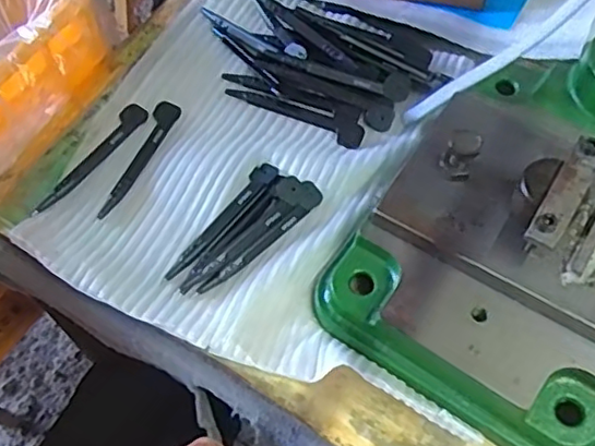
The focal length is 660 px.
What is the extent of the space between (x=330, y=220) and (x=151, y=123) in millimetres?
137

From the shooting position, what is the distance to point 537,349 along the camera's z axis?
328 millimetres

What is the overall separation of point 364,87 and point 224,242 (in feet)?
0.469

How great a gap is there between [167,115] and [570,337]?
0.911 ft

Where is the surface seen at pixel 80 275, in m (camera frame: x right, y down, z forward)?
(-0.123, 0.030, 0.368)

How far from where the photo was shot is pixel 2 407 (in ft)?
2.788

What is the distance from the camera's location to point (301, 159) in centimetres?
42.1

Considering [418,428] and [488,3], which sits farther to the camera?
[488,3]

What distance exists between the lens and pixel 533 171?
1.121 feet

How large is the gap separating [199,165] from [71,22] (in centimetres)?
13.1

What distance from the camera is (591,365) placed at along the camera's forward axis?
325 millimetres

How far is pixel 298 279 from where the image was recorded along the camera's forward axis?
0.377 meters

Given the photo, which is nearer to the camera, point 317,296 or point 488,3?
point 317,296

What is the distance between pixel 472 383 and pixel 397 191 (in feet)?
0.347

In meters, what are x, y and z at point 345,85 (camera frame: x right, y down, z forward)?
(0.031, -0.091, 0.443)

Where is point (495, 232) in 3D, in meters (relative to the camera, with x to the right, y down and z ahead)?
(0.102, 0.005, 0.347)

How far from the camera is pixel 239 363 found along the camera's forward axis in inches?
13.63

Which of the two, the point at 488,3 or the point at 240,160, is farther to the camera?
the point at 488,3

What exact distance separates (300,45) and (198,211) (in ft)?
0.445

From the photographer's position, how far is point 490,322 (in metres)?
0.334

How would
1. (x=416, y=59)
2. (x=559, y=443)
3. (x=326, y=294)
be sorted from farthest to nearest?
1. (x=416, y=59)
2. (x=326, y=294)
3. (x=559, y=443)

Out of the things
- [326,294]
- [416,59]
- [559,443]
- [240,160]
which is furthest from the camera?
[416,59]

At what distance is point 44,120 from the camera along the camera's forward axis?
0.460 metres
